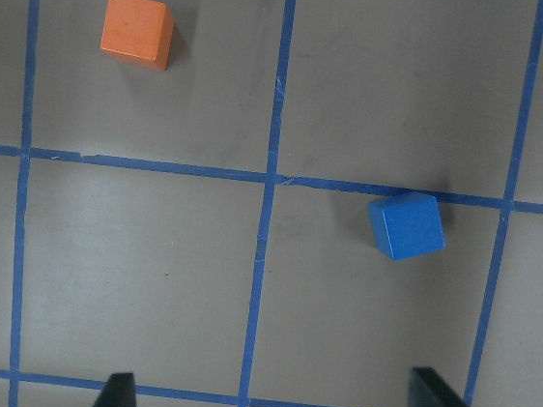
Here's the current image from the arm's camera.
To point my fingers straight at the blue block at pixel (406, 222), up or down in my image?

up

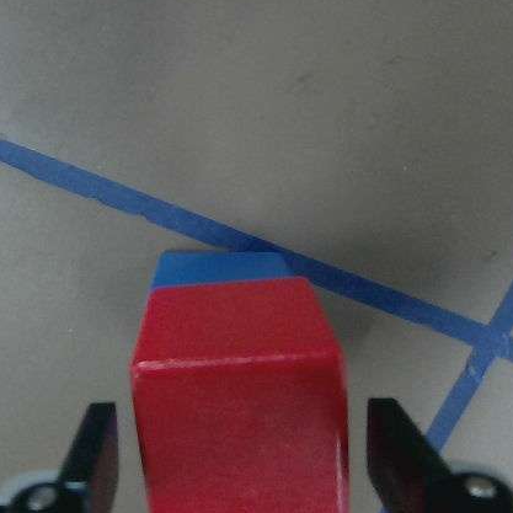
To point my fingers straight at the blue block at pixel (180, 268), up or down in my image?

up

